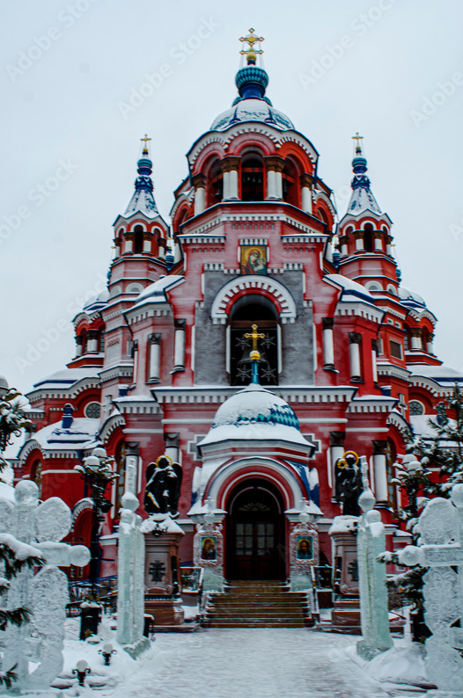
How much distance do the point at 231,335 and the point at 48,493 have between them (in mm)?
9348

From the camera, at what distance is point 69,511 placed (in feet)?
21.4

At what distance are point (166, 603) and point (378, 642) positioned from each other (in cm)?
569

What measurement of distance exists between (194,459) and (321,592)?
6185 mm

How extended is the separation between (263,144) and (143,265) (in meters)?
8.85

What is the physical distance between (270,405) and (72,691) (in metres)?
12.1

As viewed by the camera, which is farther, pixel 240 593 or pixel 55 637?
pixel 240 593

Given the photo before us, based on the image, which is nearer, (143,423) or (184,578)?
(184,578)

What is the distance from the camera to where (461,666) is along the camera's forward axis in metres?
5.68

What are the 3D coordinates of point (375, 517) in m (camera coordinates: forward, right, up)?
(9.24, 1.84, -2.16)

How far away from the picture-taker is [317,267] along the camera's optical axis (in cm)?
2269

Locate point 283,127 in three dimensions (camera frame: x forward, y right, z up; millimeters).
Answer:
(24914, 1787, 7567)

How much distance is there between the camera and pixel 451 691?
223 inches

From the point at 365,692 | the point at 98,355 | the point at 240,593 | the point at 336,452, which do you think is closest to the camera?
the point at 365,692

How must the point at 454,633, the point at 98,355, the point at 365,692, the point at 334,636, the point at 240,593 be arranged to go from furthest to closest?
the point at 98,355 > the point at 240,593 > the point at 334,636 > the point at 365,692 > the point at 454,633

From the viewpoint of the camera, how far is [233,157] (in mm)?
23859

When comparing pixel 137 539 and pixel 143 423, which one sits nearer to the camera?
pixel 137 539

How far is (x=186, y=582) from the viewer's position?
56.5ft

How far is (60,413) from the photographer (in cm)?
3043

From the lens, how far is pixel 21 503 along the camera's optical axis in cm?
616

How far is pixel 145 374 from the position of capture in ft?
75.1

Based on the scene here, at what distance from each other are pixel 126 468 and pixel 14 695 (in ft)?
51.6

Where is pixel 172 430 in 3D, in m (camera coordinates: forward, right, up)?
(20.94, -1.70, -2.34)
